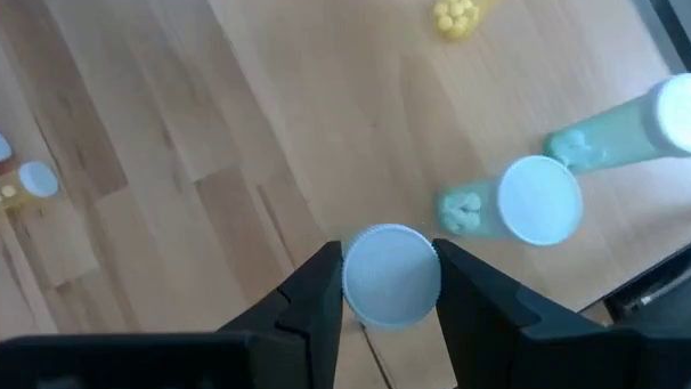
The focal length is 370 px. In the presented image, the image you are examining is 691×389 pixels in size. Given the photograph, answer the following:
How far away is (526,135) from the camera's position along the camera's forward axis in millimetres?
172

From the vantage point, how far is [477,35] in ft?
0.57

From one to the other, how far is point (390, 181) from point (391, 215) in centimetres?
1.5

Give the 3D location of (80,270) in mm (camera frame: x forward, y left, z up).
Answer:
(285, 201, -58)

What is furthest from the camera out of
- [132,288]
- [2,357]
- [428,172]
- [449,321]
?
[132,288]

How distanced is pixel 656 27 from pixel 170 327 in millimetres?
365

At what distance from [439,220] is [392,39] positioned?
86 mm

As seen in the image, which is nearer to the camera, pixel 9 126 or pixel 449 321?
pixel 449 321

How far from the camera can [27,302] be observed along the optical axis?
0.916ft

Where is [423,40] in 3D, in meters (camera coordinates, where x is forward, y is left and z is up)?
(0.172, -0.037, 0.072)

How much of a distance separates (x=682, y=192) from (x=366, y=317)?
18.8 centimetres

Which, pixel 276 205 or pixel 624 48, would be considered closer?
pixel 624 48

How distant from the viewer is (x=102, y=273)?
0.29 metres

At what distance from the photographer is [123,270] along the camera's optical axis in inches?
11.33

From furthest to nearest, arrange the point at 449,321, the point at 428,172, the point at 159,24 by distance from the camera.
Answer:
the point at 159,24 > the point at 428,172 > the point at 449,321

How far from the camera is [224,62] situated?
0.31m

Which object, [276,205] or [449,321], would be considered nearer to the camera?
[449,321]

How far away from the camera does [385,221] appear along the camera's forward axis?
0.16 meters

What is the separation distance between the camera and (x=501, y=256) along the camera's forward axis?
167 millimetres

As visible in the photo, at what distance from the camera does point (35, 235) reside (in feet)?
0.93

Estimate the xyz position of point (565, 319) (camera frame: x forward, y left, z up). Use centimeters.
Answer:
(6.0, -3.7, -2.1)

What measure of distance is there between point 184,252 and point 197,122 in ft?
0.34

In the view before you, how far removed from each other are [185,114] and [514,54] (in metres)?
0.25
